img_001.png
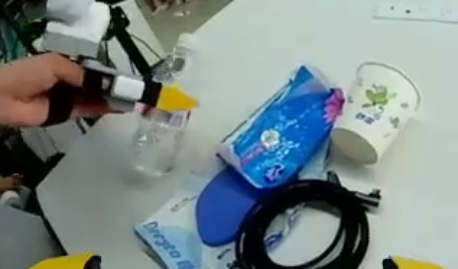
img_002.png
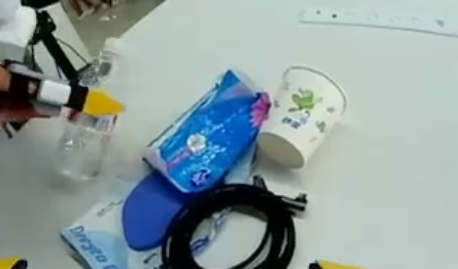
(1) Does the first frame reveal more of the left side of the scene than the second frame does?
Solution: yes
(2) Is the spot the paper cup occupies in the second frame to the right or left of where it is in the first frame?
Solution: left
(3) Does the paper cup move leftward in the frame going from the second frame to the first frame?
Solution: no
